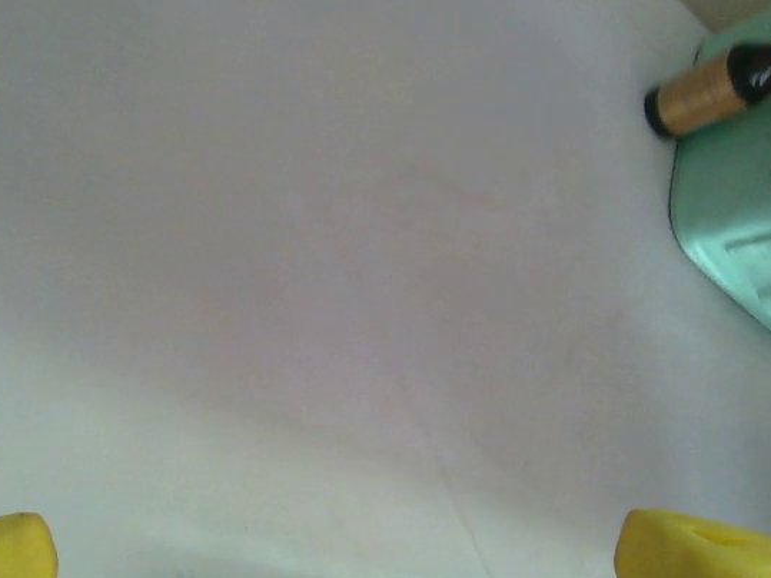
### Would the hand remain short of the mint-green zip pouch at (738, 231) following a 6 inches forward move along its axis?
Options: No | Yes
Yes

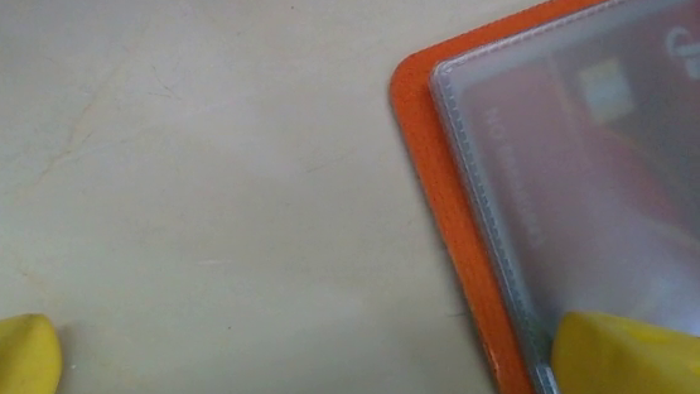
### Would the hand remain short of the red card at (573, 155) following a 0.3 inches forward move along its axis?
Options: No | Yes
Yes

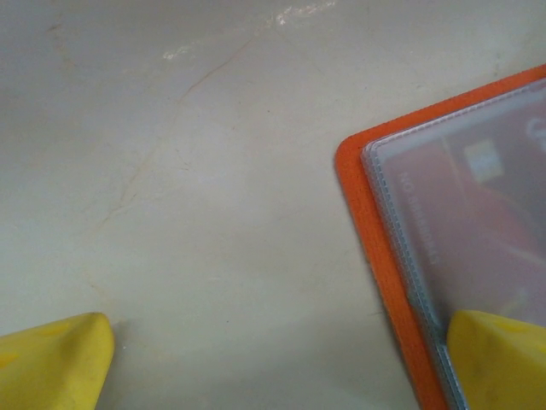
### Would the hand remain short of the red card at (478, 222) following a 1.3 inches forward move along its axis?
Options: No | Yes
No

